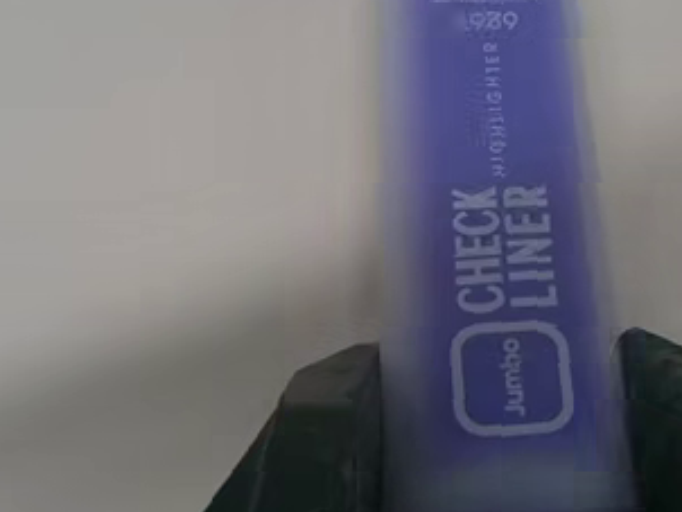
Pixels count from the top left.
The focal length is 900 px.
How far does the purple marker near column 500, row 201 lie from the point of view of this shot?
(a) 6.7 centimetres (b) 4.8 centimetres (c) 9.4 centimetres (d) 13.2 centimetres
c

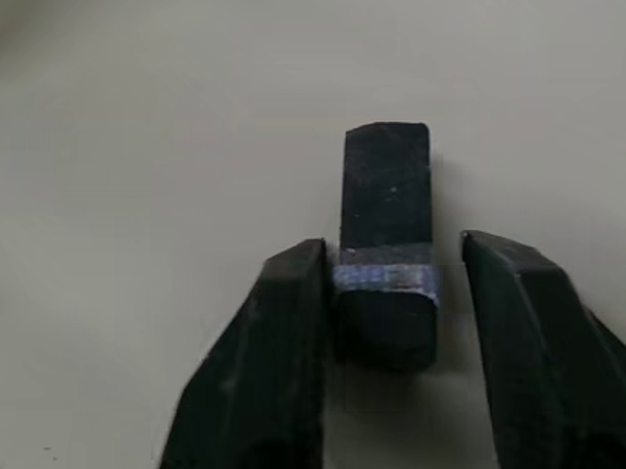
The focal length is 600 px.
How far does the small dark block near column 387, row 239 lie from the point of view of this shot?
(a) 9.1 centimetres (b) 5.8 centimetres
a

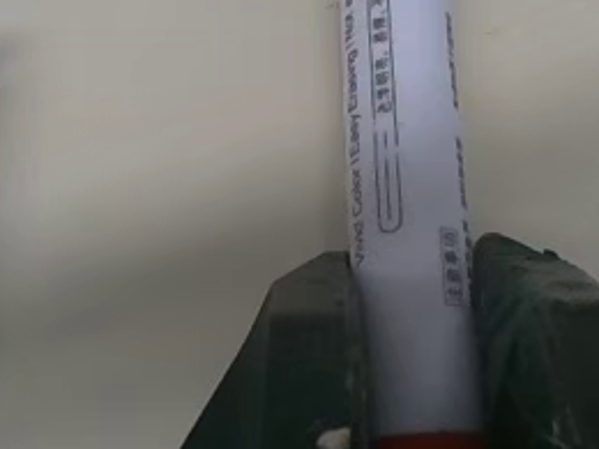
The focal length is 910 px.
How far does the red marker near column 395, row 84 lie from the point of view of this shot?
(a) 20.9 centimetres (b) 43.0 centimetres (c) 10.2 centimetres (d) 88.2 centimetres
c

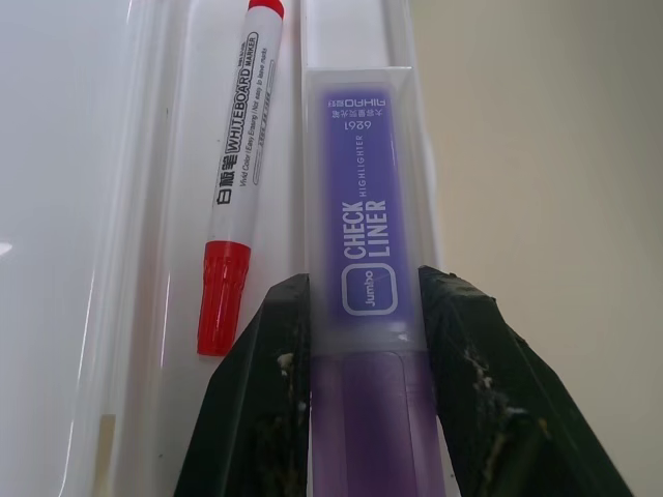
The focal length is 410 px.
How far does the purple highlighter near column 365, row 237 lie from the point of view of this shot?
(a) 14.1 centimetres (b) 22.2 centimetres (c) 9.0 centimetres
c

